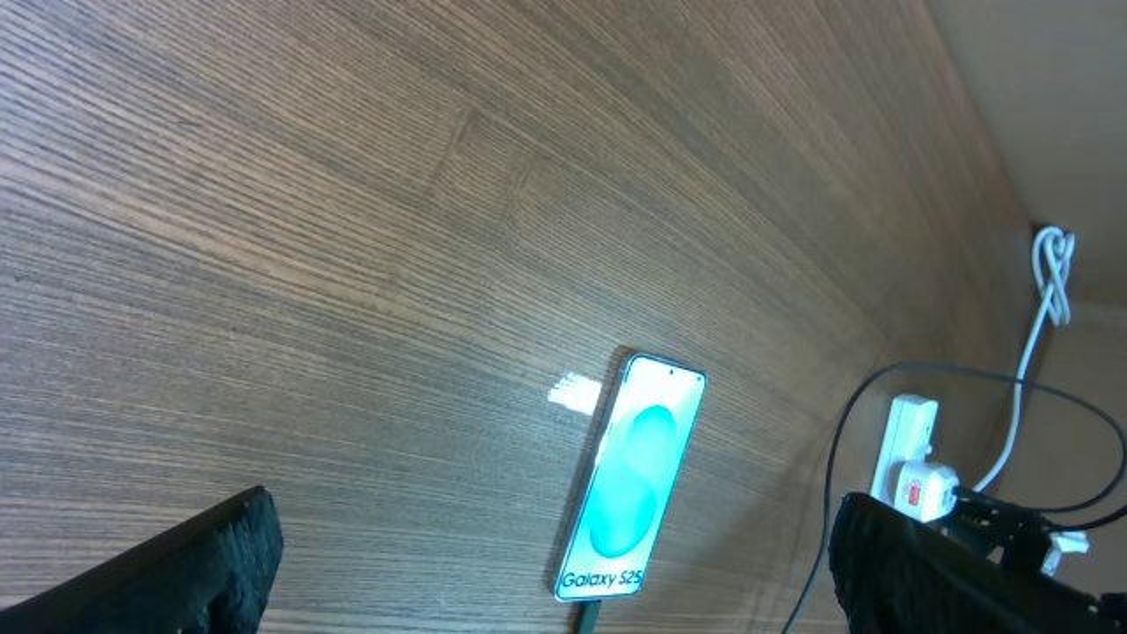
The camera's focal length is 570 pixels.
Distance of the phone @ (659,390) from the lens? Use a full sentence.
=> The distance between the lens and the phone @ (659,390) is 13.0 inches.
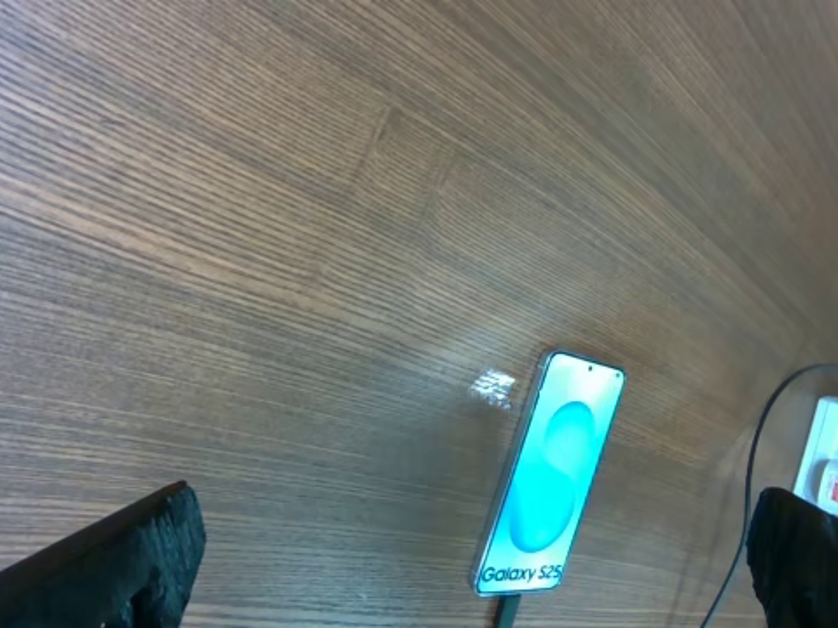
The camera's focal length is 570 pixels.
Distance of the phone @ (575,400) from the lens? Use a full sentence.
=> The distance between the lens and the phone @ (575,400) is 13.0 inches.
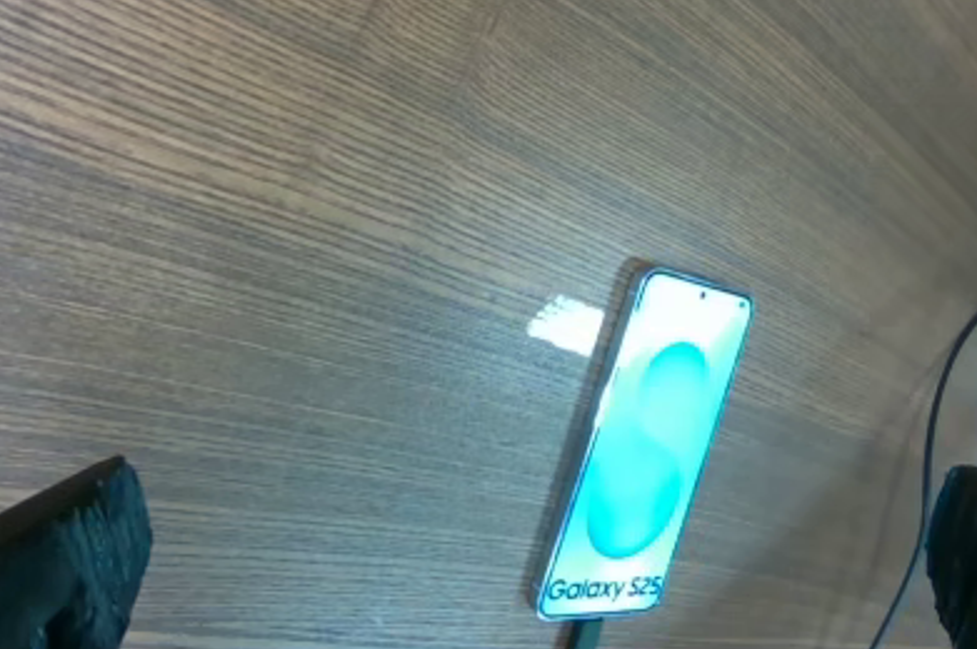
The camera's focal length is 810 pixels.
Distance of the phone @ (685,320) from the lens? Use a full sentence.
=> The distance between the lens and the phone @ (685,320) is 13.0 inches.
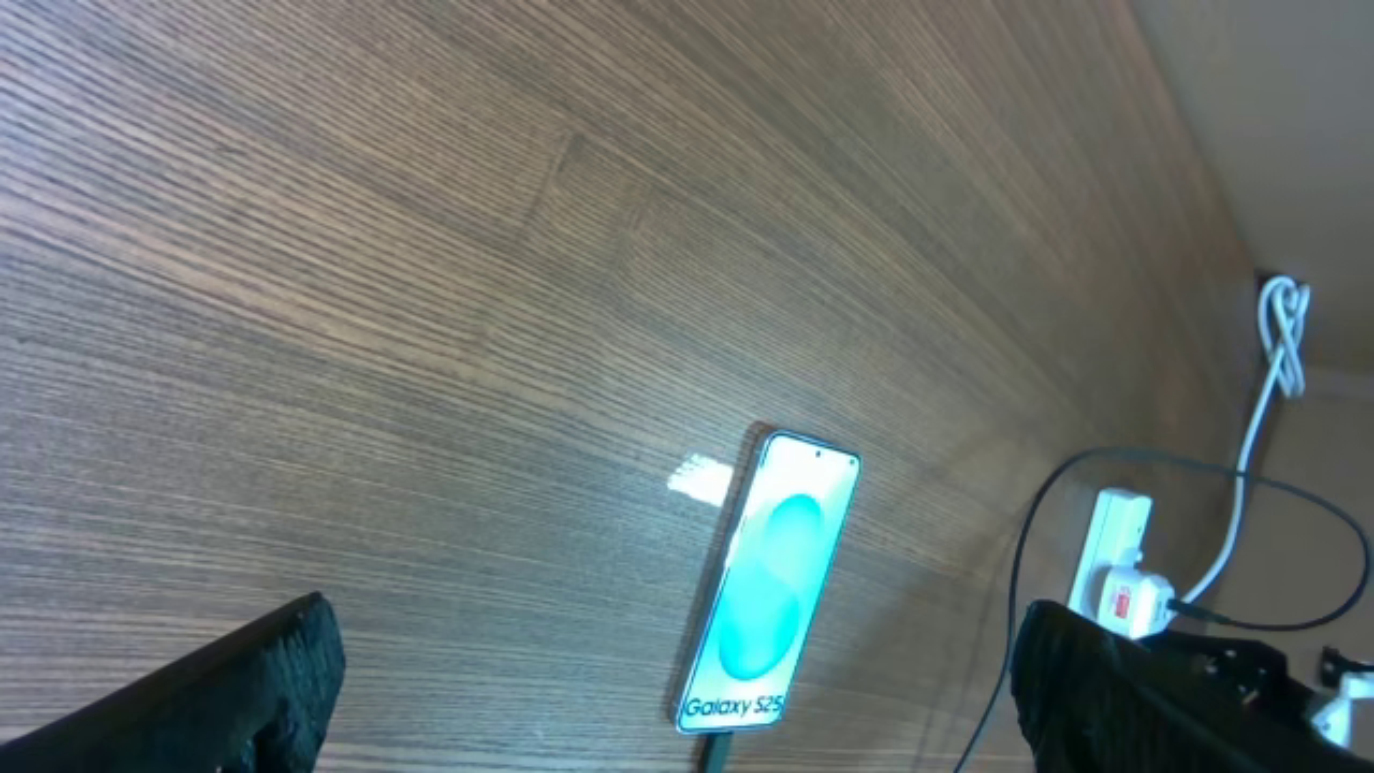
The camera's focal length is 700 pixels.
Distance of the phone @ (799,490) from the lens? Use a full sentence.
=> The distance between the lens and the phone @ (799,490) is 13.0 inches.
